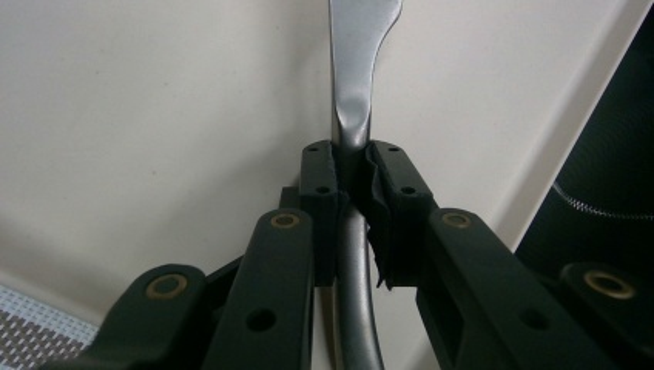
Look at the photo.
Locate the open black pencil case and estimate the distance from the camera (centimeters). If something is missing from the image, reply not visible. not visible
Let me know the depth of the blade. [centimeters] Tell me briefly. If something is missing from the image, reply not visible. Its depth is about 9.6 cm.
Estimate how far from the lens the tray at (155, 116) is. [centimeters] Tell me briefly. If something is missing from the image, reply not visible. Approximately 9.2 cm.
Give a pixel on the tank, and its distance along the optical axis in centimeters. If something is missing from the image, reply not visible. not visible
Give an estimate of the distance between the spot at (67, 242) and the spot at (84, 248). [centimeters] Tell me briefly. Looks like 0.4 cm.
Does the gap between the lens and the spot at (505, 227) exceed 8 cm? yes
